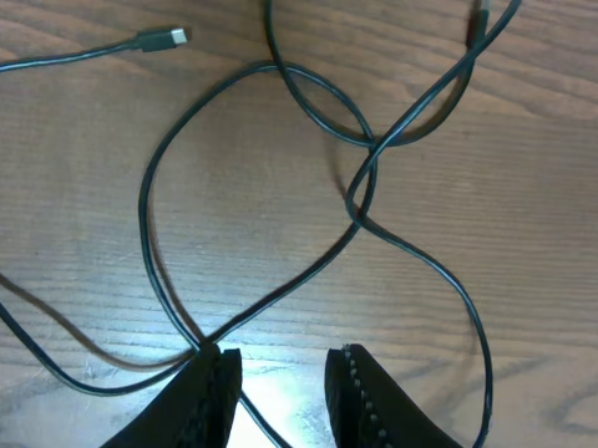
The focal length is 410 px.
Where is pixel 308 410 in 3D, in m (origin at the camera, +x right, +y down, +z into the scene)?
(0.006, 0.125, 0.272)

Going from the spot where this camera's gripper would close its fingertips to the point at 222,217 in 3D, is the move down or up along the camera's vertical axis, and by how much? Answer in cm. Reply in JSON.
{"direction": "up", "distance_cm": 3.8}

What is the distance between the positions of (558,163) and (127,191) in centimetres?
30.5

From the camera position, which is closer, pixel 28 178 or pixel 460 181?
pixel 28 178

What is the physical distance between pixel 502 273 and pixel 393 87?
15.5cm

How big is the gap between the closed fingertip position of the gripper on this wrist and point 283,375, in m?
0.184

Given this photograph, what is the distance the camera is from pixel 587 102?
308 millimetres

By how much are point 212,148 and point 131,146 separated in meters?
0.048

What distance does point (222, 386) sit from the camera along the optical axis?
0.301ft

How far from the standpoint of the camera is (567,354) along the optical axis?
0.313 metres

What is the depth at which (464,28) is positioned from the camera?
285mm

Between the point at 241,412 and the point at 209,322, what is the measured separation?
0.064 meters

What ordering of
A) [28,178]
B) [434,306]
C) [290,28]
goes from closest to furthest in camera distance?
1. [28,178]
2. [290,28]
3. [434,306]

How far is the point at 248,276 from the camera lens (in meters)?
0.259

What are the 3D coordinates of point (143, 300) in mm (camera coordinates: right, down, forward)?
(-96, 47, 246)

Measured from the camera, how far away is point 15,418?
9.16 inches

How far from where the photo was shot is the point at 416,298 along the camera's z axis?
285mm

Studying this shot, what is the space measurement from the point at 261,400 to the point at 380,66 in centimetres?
23.6

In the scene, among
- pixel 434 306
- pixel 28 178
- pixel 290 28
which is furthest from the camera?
pixel 434 306

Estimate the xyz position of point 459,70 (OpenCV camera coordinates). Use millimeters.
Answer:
(111, -108, 285)

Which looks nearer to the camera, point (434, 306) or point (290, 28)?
point (290, 28)

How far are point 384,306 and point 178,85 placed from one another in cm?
19.7

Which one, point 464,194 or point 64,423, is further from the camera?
point 464,194

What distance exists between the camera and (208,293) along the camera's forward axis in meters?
0.254

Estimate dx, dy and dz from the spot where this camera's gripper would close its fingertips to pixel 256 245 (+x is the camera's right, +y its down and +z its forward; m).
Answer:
(-0.023, -0.020, 0.165)

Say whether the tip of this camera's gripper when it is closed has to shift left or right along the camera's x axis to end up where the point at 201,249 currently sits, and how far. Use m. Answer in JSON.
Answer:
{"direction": "left", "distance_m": 0.057}

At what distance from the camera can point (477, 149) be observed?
11.44 inches
